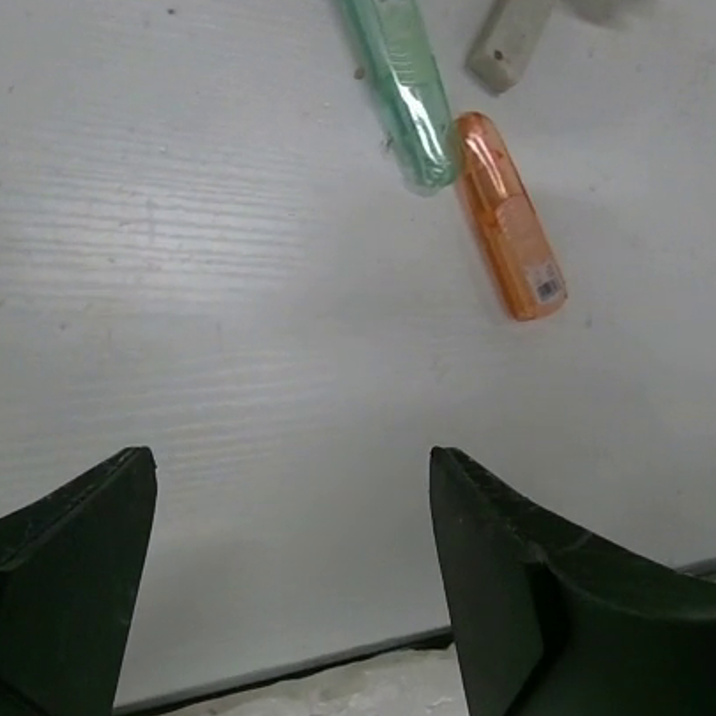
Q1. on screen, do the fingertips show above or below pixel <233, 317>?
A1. below

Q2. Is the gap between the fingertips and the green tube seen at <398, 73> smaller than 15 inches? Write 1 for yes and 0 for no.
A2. 1

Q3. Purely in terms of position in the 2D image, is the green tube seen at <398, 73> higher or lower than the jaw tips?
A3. higher

